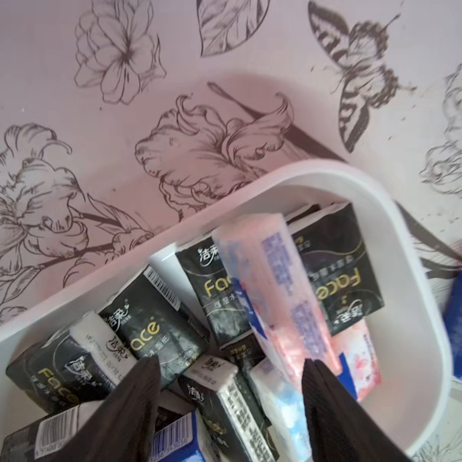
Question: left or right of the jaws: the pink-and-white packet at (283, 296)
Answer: right

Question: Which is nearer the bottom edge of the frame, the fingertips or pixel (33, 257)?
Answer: the fingertips

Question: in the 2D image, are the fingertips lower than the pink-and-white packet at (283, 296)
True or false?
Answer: true

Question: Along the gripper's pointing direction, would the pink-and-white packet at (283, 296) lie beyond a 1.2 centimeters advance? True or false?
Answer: true

